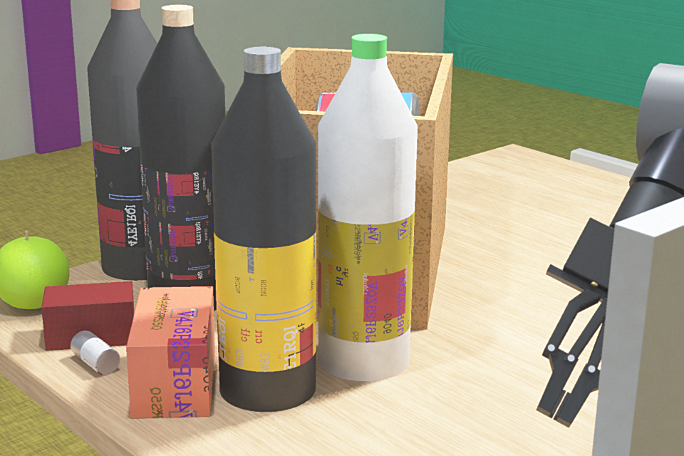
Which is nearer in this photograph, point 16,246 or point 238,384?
point 238,384

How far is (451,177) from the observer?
5.267ft

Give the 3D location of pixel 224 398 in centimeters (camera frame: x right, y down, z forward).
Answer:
(-10.5, 15.2, 100.7)

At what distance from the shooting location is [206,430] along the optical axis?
0.96 m

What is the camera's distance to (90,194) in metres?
3.77

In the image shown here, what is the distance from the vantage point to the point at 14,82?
13.362 ft

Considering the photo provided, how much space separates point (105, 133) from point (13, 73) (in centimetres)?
304.1

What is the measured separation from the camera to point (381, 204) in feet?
3.22

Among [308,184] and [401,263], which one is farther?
[401,263]

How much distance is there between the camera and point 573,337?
1.13 meters

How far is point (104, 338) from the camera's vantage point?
109.9 centimetres

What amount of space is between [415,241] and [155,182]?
26.6 cm

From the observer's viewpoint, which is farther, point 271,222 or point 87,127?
point 87,127

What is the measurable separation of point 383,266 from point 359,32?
4.31 m

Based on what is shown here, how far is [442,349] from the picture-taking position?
3.623 feet

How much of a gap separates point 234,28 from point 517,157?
124.87 inches

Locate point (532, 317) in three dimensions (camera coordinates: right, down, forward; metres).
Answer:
(0.199, 0.093, 1.175)

